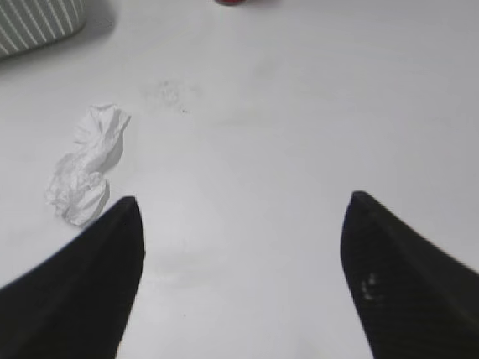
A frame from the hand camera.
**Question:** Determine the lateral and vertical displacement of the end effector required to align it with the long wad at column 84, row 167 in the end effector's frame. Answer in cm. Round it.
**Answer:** Go 14 centimeters left and 11 centimeters down.

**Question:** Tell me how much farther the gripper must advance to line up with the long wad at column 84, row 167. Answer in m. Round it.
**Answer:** Approx. 0.24 meters.

